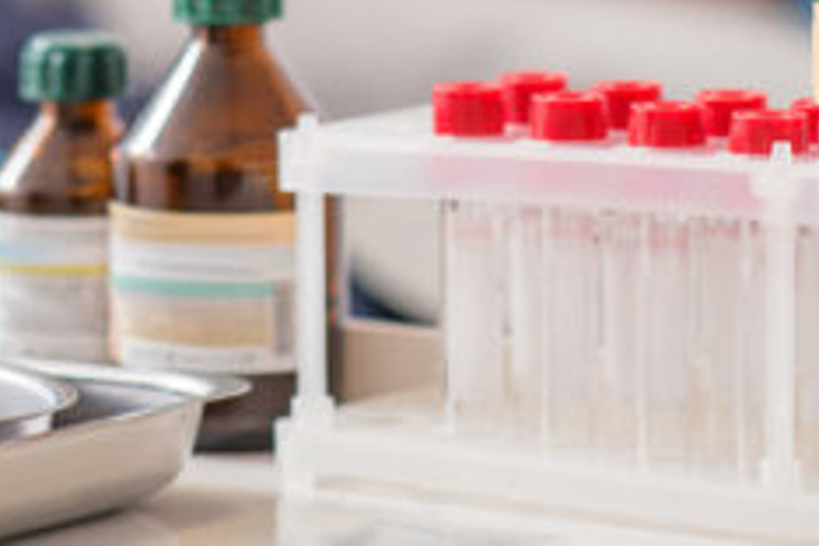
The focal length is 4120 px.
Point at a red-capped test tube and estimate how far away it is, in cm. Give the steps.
Pixel: (754, 278)
Edges: (743, 474), (768, 113)
Size in pixels = √((768 - 743)² + (474 - 113)²) = 362 px
Real size ≈ 8.3 cm
Distance = focal length × real size / size in pixels = 4120 × 8.3 / 362 = 94.5 cm
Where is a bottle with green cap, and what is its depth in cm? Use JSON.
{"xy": [211, 208], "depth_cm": 103.7}
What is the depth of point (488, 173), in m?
0.965
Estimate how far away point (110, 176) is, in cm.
106.9
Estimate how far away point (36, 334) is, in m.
1.062
